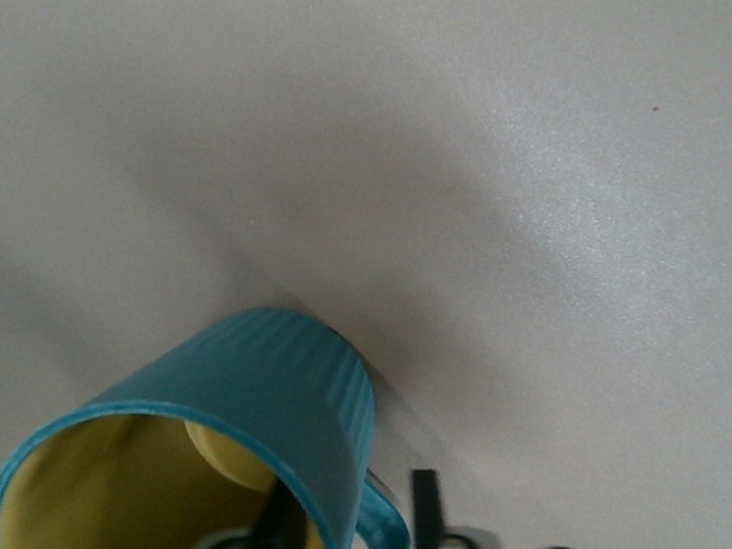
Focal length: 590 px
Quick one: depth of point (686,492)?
0.202 metres
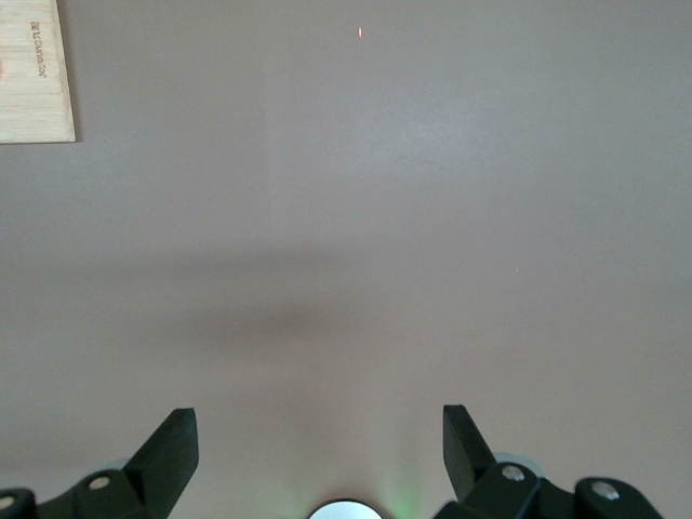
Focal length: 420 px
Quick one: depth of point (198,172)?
0.613 metres
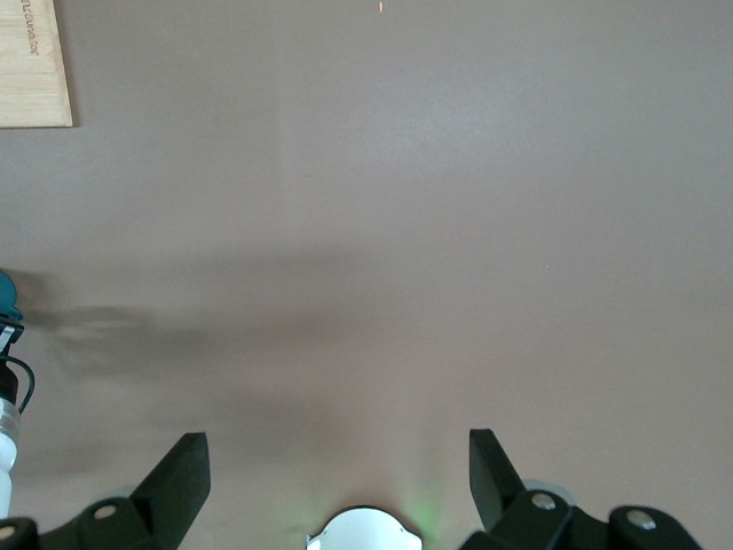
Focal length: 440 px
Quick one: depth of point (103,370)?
0.667 metres
